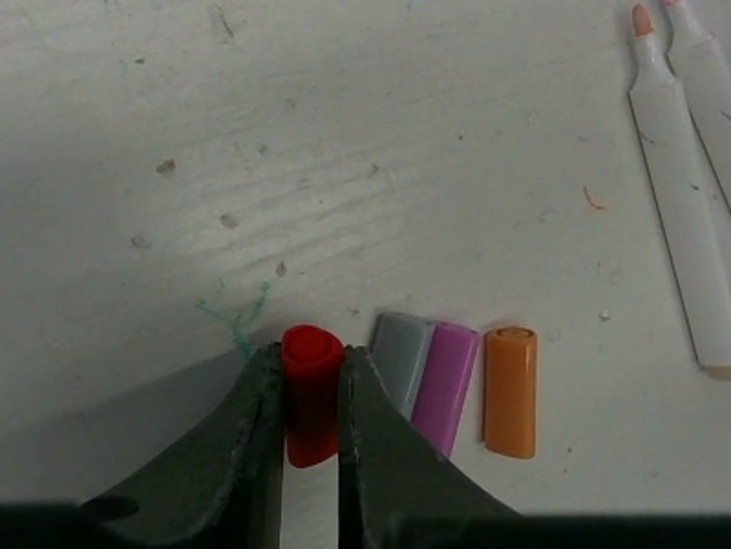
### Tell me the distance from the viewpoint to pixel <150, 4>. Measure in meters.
0.129 meters

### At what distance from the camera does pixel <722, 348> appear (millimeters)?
206 millimeters

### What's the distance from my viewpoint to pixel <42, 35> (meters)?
0.122 meters

